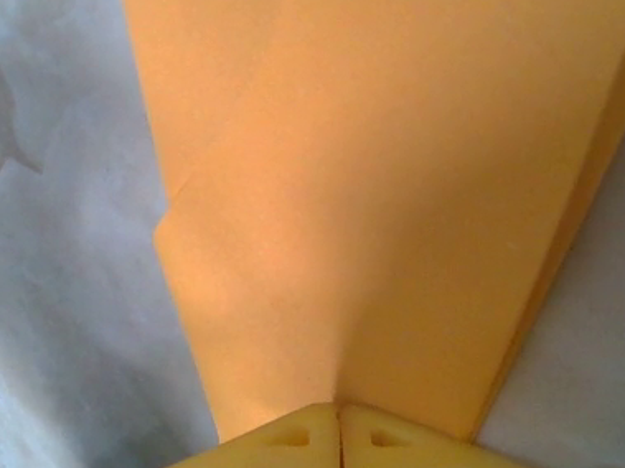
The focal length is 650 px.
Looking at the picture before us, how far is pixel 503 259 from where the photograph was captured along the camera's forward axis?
6.3cm

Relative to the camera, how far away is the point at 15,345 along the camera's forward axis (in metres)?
0.201

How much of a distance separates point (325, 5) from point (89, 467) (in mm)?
168

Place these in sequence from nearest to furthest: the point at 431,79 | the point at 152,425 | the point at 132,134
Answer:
the point at 431,79, the point at 132,134, the point at 152,425

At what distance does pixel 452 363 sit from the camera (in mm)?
73

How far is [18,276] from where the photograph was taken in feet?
0.576

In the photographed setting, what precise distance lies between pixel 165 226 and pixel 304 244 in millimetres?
34

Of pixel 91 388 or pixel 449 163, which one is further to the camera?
pixel 91 388

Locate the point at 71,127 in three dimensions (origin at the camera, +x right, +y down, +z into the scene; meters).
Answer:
(-0.045, -0.020, 0.123)

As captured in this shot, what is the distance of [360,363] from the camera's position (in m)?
0.084

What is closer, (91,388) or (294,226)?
(294,226)

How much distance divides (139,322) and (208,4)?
0.240ft

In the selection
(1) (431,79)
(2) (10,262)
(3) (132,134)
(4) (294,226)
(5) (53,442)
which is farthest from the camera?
(5) (53,442)

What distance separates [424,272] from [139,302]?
0.075 metres

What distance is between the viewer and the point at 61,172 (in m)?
0.133

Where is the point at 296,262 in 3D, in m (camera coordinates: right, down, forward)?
(-0.002, 0.004, 0.085)

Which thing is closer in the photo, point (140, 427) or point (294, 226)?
point (294, 226)

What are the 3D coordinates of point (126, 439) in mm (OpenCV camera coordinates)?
(-45, 50, 162)

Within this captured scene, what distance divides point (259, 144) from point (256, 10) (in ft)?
0.055

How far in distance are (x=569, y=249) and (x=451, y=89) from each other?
1.8cm

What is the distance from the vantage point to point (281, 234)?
0.281 feet

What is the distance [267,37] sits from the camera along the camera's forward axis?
0.243ft

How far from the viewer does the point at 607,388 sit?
62 mm
